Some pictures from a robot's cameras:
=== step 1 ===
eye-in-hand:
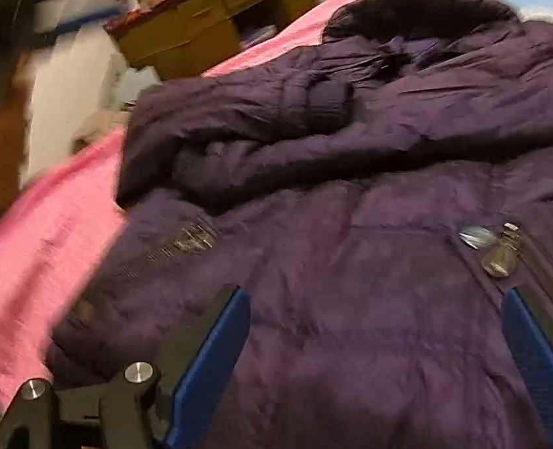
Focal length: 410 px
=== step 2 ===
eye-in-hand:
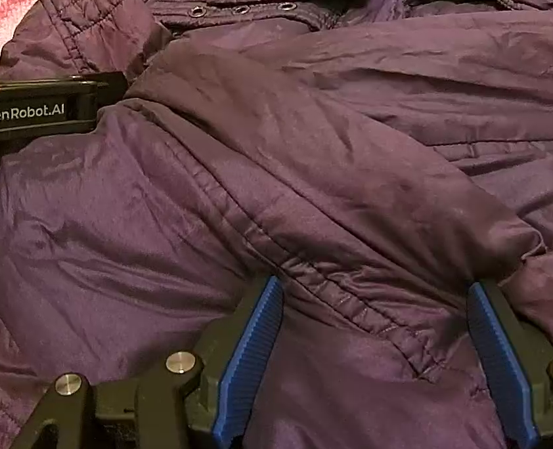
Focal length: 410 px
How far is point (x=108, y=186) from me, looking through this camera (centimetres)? 13.1 cm
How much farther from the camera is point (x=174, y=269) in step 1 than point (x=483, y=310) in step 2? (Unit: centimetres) 18.5 cm
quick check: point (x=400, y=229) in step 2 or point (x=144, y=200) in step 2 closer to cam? point (x=400, y=229) in step 2
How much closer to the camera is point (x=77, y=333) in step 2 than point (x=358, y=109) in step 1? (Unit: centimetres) 24.1 cm
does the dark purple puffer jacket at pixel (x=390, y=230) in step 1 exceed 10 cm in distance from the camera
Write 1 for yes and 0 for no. 1
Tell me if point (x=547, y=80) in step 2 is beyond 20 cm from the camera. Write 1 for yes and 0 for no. 0
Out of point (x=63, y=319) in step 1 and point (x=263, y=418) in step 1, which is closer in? point (x=263, y=418) in step 1
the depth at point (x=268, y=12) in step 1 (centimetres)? 209.1 cm
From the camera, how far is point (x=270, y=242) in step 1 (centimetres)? 26.7 cm
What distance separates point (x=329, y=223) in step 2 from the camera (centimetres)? 11.3 cm
